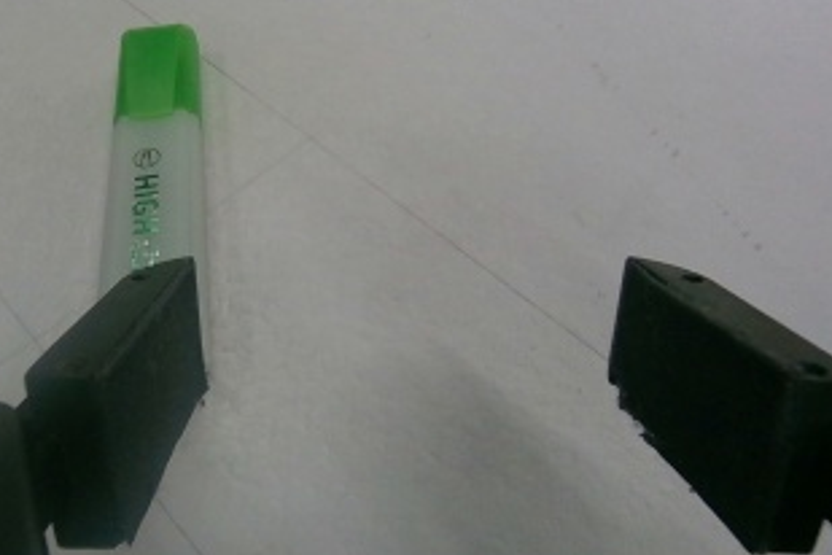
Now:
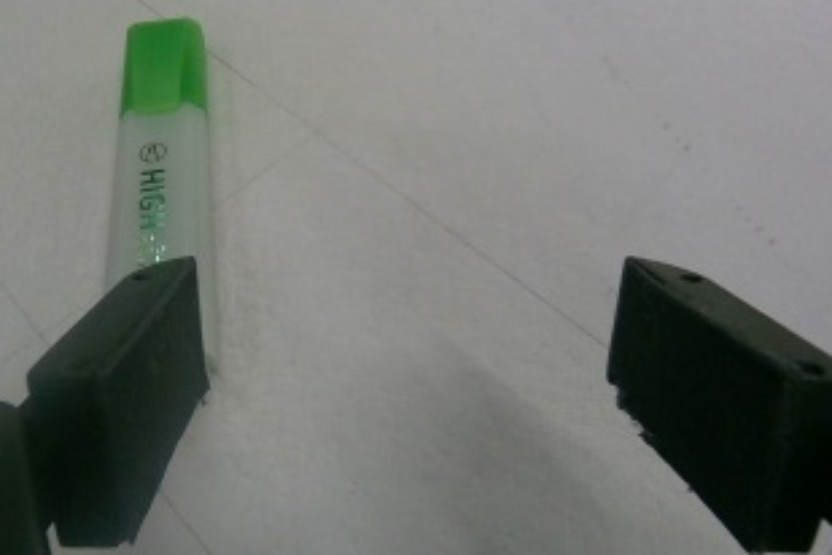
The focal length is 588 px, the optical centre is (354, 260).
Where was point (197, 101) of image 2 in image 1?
[191, 107]
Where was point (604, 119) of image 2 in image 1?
[594, 125]
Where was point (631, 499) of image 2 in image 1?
[619, 501]
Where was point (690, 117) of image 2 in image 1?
[678, 123]
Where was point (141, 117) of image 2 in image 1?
[135, 122]
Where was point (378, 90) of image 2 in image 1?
[370, 96]
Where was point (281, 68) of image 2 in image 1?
[274, 74]
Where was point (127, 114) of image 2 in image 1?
[121, 120]
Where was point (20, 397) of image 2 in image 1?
[17, 398]
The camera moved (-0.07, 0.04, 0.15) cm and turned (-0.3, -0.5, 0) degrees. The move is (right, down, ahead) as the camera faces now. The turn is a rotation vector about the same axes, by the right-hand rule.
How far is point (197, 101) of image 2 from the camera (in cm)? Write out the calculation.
Match in image 1: (191, 107)
Lens distortion: small
With the camera's turn undone = (191, 107) rotated by (0.3, 0.5, 0) degrees = (196, 104)
Shift in y = 104 - 101 = 3 px, too small to triangulate
Estimated depth ≈ 16.7 cm
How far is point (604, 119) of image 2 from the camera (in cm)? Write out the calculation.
Match in image 1: (594, 125)
Lens distortion: small
With the camera's turn undone = (594, 125) rotated by (0.3, 0.5, 0) degrees = (600, 121)
Shift in x = 600 - 604 = -4 px, too small to triangulate
Estimated depth ≈ 17.9 cm
